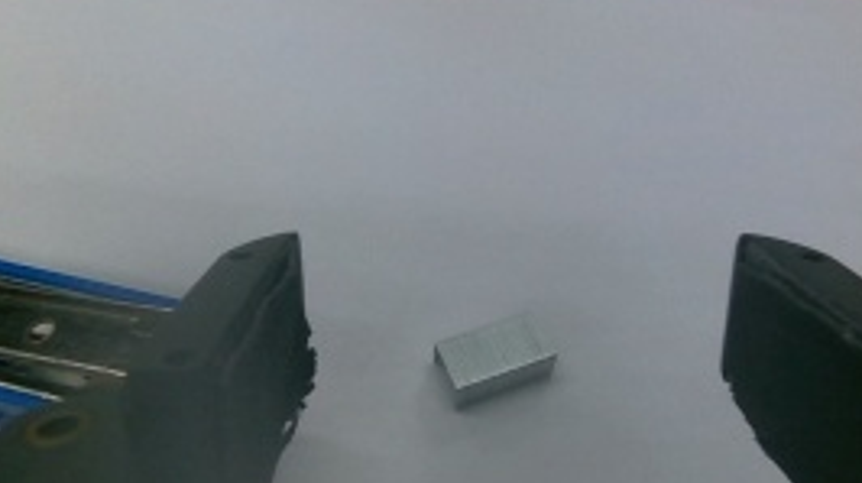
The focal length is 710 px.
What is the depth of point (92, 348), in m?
0.11
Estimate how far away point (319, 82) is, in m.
0.22
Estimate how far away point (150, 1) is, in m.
0.25
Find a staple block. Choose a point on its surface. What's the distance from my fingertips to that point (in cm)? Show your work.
Where the fingertips would meet: pixel (508, 277), depth ~ 11.2 cm
Staple block: pixel (497, 354), depth ~ 15.2 cm
Ahead = object depth - fingertip depth = 15.2 - 11.2 = 4.0 cm
Right of the fingertips ~ 0.1 cm
Down from the fingertips ~ 1.9 cm
Straight-line distance = sqrt(ahead**2 + right**2 + down**2) = sqrt(4.0**2 + 0.1**2 + 1.9**2) = 4.4 cm
